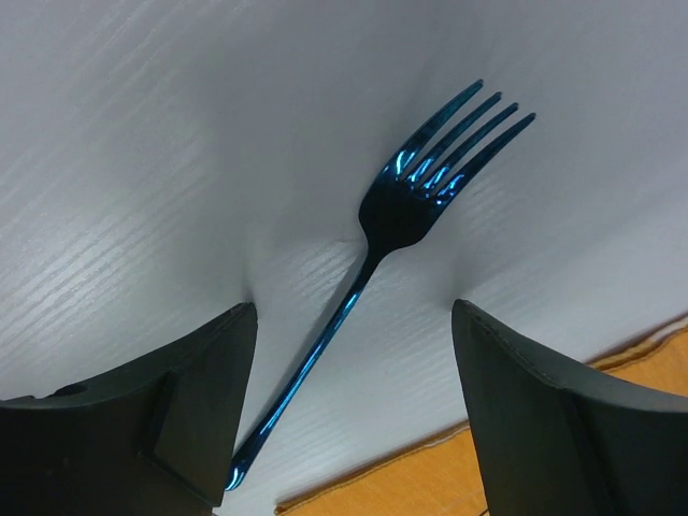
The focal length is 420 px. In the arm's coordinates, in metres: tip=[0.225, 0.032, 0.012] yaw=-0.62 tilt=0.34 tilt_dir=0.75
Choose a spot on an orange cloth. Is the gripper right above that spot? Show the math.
Orange cloth: at (431, 478)
Spot straight below the gripper: (352, 312)
Offset right in the picture ≈ 0.038 m
Offset up in the picture ≈ -0.109 m
Picture right, in the arm's axes = (cos(yaw), sin(yaw)) = (cos(-0.62), sin(-0.62)) = (0.814, -0.581)
Picture up, in the arm's axes = (-sin(yaw), cos(yaw)) = (0.581, 0.814)
Move = offset right × picture right + offset up × picture up = 0.038 × (0.814, -0.581) + (-0.109) × (0.581, 0.814) = (-0.032, -0.111) m
Goal = tip + move = (0.225, 0.032) + (-0.032, -0.111) = (0.193, -0.079) m
Length of the move = √((-0.032)² + (-0.111)²) = 0.116 m
Lined up (within 0.02 m)? 0.116 ≥ 0.02, so no
